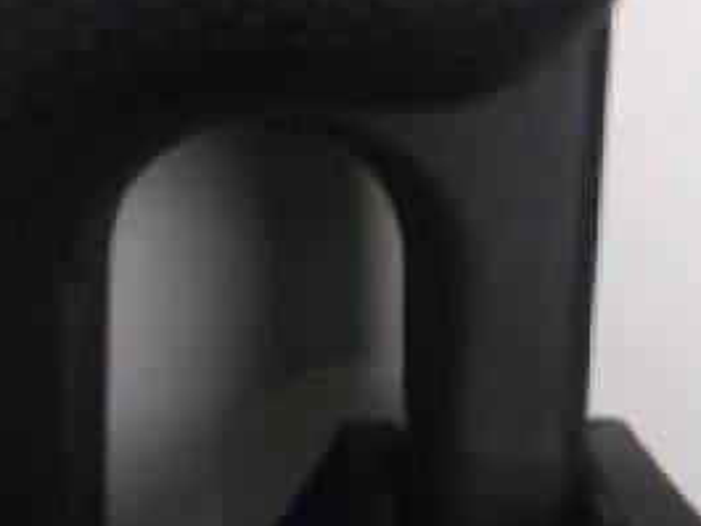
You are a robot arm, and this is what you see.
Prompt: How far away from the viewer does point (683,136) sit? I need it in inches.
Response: Approximately 5.2 in.

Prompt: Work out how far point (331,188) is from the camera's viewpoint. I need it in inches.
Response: It's about 5.1 in away.

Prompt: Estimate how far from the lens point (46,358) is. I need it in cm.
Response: Around 8.9 cm.

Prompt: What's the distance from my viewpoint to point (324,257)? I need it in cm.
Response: Approximately 13.0 cm.

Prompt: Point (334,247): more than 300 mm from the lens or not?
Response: no

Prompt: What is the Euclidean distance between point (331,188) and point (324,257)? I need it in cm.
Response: Roughly 0.7 cm.

